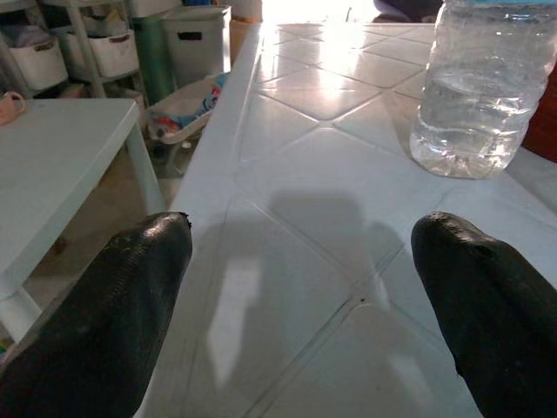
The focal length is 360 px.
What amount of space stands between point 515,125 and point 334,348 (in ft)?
0.498

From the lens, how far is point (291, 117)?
274 mm

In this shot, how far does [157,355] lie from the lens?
82mm

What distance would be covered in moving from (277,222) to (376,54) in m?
0.356

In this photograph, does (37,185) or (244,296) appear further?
(37,185)

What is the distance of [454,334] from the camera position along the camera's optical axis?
0.081m

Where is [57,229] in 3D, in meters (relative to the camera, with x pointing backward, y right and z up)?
(-0.594, -0.383, -0.036)

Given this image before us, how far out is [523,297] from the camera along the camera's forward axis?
0.061 metres

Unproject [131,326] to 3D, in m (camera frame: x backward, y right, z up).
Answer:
(-0.065, -0.028, -0.022)

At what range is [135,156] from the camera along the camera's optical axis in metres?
1.010

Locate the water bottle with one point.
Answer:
(483, 96)

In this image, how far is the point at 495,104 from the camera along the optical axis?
179 millimetres

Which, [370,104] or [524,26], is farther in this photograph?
[370,104]

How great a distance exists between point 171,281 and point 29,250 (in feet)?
1.869

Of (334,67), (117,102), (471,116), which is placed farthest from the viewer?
(117,102)

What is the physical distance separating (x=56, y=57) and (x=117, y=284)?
59.90 inches

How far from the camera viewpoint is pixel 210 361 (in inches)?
4.49

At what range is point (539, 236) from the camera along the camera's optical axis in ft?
0.545
